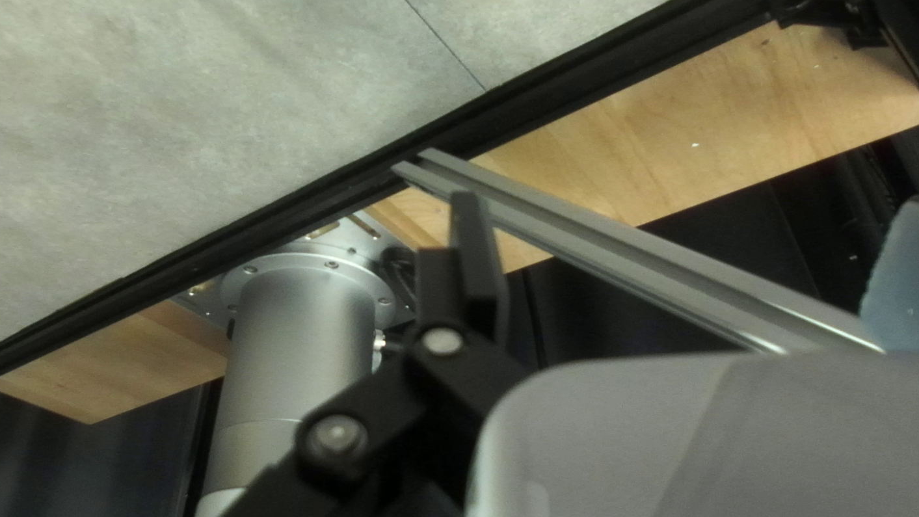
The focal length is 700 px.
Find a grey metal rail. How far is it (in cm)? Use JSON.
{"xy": [620, 241], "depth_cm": 26.1}
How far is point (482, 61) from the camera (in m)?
0.34
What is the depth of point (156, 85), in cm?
36.1
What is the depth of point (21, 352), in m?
0.57
